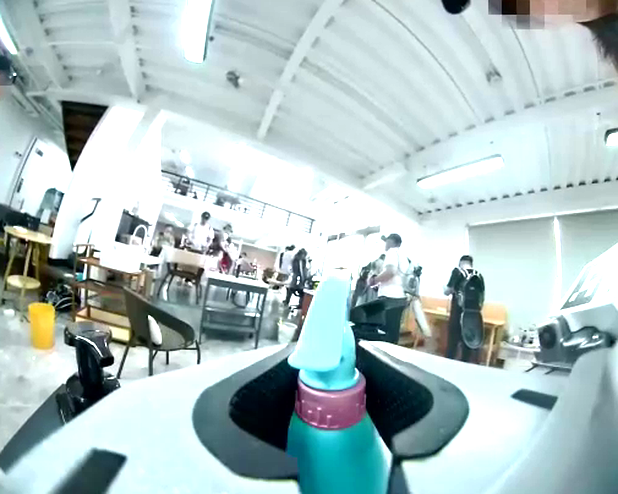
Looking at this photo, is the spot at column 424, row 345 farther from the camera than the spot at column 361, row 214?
nope
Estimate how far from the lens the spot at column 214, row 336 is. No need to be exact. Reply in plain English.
Roughly 2.0 m.
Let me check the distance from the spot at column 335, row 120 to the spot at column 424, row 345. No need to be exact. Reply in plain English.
My estimate is 4.1 m.
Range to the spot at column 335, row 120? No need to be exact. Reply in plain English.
2.1 m from the camera.
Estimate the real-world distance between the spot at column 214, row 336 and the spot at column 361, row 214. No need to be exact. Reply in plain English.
They're about 4.7 m apart.
